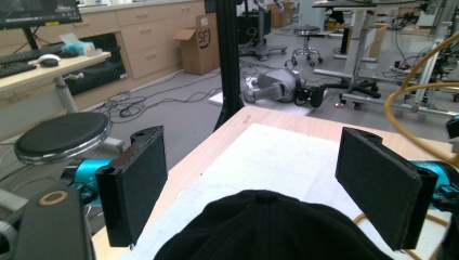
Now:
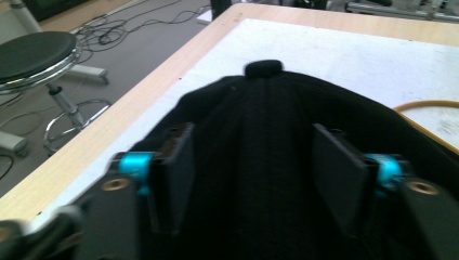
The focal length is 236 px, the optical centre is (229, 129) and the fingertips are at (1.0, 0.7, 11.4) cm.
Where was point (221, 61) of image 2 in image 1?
[233, 161]
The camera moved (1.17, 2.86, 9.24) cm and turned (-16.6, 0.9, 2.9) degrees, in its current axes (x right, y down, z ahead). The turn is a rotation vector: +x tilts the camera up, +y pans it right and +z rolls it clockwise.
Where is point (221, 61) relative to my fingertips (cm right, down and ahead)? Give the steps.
Match in image 1: (233, 161)
Lens distortion: small
Without the rotation = (233, 161) rotated by (16.6, -0.9, -2.9) degrees = (229, 92)
Parallax in y = 92 − 61 = 31 px
Pixels from centre = 92 − 129 = -37 px
Depth = (focal length × move down − pixels from centre × move ahead) / parallax = (236 × 2.86 − (-37) × 9.24) / 31 = (674.96 − (-341.88)) / 31 = 1016.84 / 31 = 32.8 cm
Right of the camera = (x − centre x) × depth / focal length = (221 − 229) × 32.8 / 236 = -1.1 cm
Down from the camera = (y − centre y) × depth / focal length = (61 − 129) × 32.8 / 236 = -9.5 cm
From the fingertips = (right, down, depth) − fingertips = (-1.1, -9.5, 32.8) − (1.0, 0.7, 11.4) = (-2.1, -10.2, 21.4) cm
Would closing now pinch that exact spot? no
